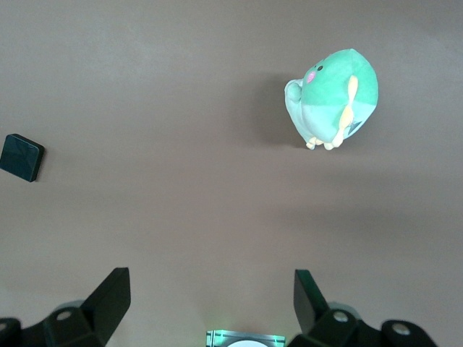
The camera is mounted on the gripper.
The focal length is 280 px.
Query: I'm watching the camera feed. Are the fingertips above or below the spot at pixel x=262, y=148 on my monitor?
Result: below
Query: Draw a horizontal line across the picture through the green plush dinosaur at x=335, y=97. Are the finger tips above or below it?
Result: below
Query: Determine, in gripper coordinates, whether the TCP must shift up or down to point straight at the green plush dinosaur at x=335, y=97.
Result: up
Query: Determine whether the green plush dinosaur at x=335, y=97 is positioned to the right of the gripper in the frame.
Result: yes
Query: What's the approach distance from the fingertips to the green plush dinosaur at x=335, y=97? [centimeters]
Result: 22.1
